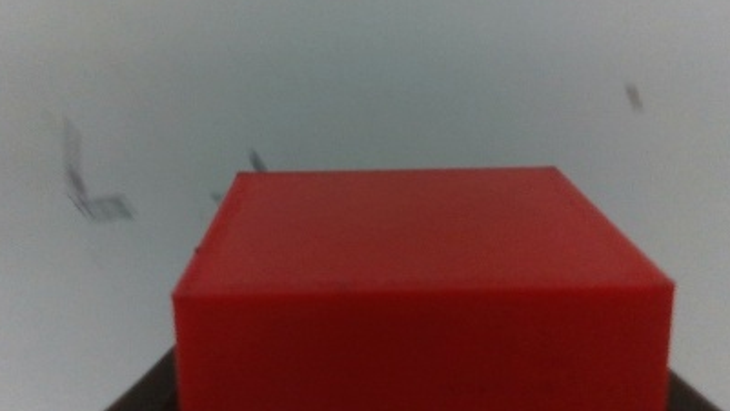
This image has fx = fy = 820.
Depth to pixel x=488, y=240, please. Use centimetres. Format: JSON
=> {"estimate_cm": 9.2}
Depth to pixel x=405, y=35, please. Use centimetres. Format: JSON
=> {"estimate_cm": 21.7}
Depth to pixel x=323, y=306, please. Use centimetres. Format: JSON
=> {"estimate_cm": 7.8}
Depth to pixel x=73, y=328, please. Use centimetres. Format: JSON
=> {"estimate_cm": 22.3}
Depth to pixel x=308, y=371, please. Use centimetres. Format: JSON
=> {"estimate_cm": 7.9}
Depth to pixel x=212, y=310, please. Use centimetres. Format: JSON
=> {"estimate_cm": 7.8}
